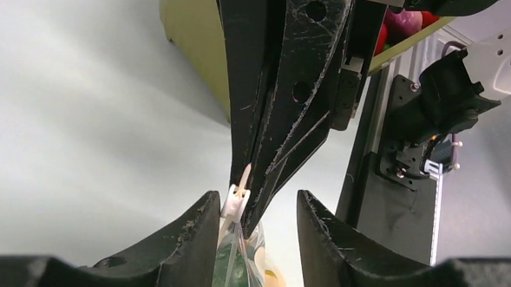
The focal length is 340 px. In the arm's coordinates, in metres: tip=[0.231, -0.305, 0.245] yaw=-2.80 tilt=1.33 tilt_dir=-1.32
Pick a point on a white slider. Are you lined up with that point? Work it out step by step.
White slider: at (234, 200)
Where the gripper would land, going straight down: (249, 201)
Error right in the image ≈ -0.007 m
Error up in the image ≈ -0.001 m
Image right, in the arm's axes = (cos(yaw), sin(yaw)) = (cos(-2.80), sin(-2.80)) = (-0.942, -0.335)
Image up, in the arm's axes = (-sin(yaw), cos(yaw)) = (0.335, -0.942)
Move = error right × image right + error up × image up = -0.007 × (-0.942, -0.335) + (-0.001) × (0.335, -0.942) = (0.006, 0.003) m
Goal = tip + move = (0.231, -0.305) + (0.006, 0.003) = (0.237, -0.302) m
Length of the move = √(0.006² + 0.003²) = 0.007 m
Lined up (within 0.02 m)? 0.007 < 0.02, so yes
